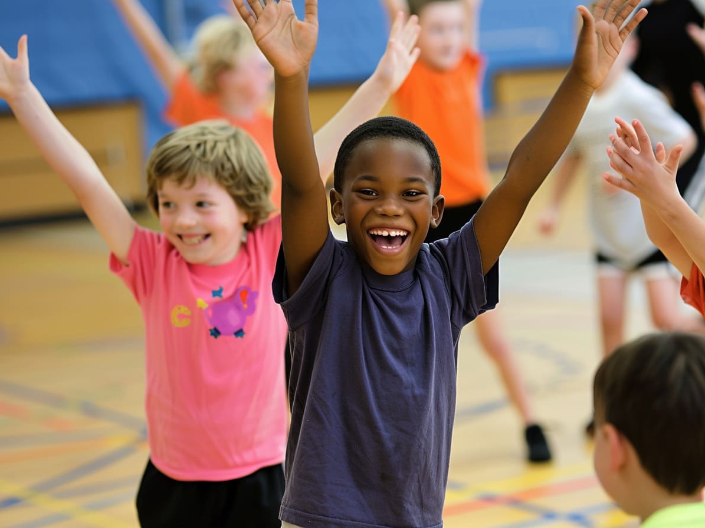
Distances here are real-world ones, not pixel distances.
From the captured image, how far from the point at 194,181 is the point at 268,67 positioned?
3.57 meters

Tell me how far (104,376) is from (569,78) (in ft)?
25.0

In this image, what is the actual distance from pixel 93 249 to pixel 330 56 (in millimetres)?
6184

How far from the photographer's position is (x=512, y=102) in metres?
29.3

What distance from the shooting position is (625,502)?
2.90 meters

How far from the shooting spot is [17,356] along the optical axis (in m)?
12.4

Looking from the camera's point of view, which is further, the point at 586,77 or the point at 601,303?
the point at 601,303

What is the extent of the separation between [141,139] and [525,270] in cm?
868

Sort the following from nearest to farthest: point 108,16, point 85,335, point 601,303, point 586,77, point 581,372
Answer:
point 586,77
point 601,303
point 581,372
point 85,335
point 108,16

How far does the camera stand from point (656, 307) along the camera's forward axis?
8.46 meters

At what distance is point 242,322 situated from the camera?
4959 mm

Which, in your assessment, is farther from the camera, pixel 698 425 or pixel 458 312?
pixel 458 312

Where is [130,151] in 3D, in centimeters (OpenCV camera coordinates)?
(-265, -135, 2456)

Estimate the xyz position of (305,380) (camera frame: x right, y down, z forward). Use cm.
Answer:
(-9, 22, 393)

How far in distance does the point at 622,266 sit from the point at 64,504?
8.48 feet

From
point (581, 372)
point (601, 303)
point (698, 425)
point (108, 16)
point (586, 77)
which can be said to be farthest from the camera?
point (108, 16)

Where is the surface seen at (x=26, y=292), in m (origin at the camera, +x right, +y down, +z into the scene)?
(-2.63, 0.23, 16.67)

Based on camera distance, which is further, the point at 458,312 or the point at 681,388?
the point at 458,312

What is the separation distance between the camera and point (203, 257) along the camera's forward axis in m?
5.04

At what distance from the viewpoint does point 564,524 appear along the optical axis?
678 cm

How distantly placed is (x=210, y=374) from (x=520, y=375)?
3.77 m

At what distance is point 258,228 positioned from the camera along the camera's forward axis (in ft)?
17.3

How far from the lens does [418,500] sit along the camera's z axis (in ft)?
12.6
